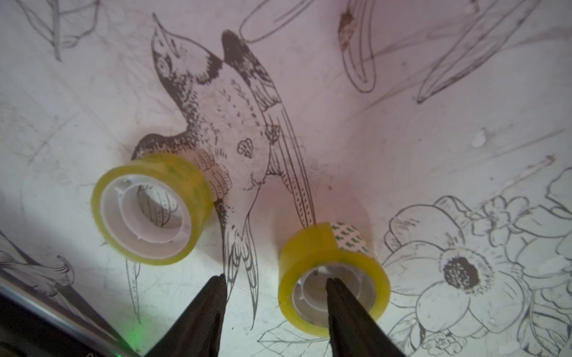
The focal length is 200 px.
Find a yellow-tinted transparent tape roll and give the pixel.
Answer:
[309, 247]

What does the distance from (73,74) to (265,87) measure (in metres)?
0.076

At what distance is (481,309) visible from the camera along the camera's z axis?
4.32 inches

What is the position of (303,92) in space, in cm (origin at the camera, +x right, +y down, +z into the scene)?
(1.1, -3.0, 7.8)

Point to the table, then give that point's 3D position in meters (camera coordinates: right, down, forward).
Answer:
(402, 139), at (0.052, -0.014, 0.082)

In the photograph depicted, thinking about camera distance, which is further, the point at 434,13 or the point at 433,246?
the point at 433,246

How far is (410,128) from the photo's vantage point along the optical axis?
3.19 inches

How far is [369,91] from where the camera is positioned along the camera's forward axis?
0.077m

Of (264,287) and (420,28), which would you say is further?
(264,287)

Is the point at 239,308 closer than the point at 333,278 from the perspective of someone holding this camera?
No

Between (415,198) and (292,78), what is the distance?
0.074 metres

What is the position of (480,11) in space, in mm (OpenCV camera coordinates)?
(70, -52, 68)

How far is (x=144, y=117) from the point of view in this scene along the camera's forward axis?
0.273 feet

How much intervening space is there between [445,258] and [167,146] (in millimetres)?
142

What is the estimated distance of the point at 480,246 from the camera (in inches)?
3.82

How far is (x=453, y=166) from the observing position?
8.5cm

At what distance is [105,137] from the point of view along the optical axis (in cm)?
8.6

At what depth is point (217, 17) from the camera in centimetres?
7.1

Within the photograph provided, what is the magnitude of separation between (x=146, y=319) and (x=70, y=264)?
5.2cm
